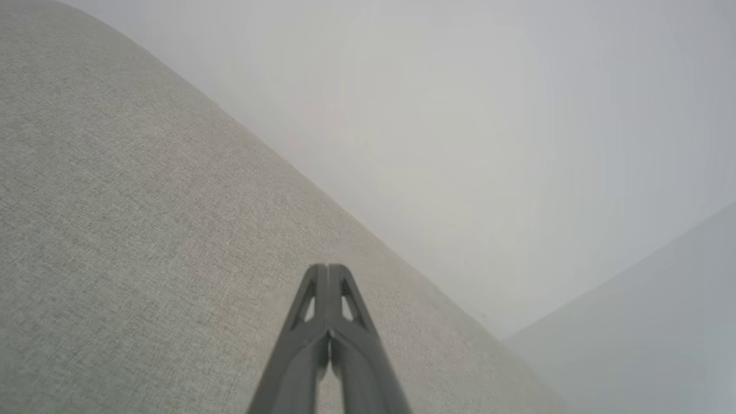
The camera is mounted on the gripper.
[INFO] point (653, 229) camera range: 0.733 metres
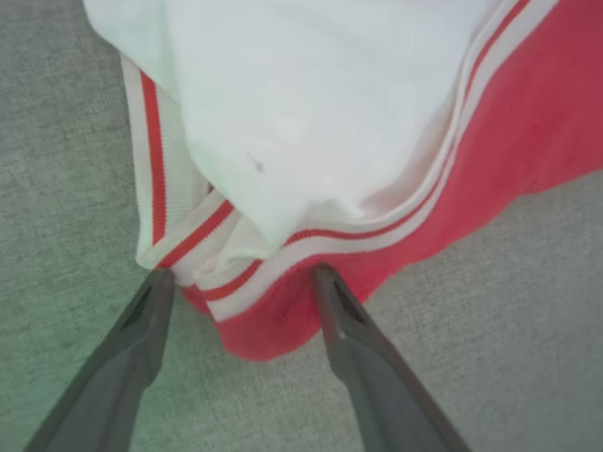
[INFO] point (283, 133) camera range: 0.103 metres
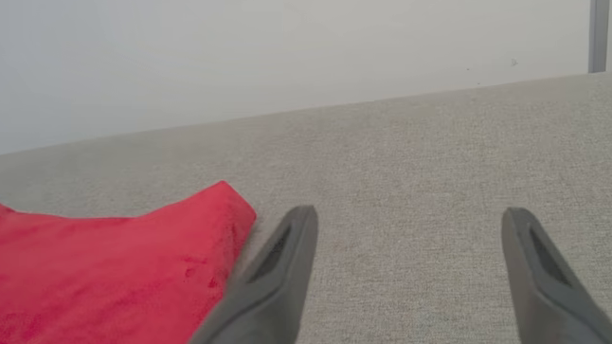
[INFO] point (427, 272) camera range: 0.264 metres
